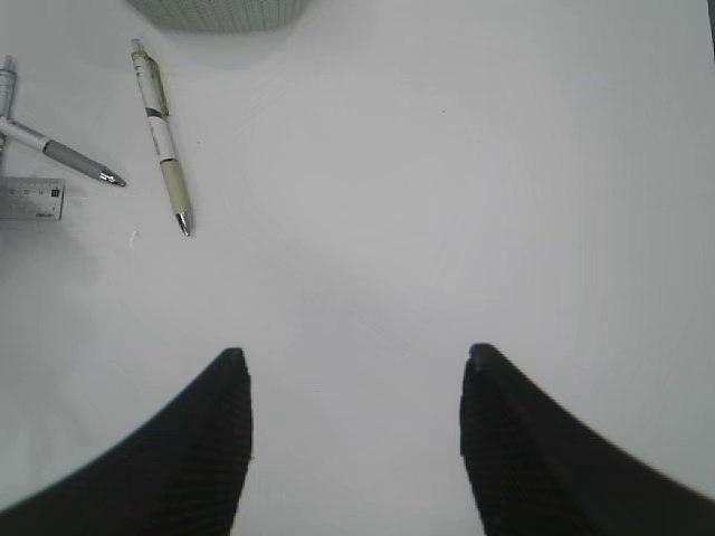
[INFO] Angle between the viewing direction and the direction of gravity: 6°
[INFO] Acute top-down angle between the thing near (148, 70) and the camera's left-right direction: 74°
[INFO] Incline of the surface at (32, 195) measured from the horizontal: 0°
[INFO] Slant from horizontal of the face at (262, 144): 0°
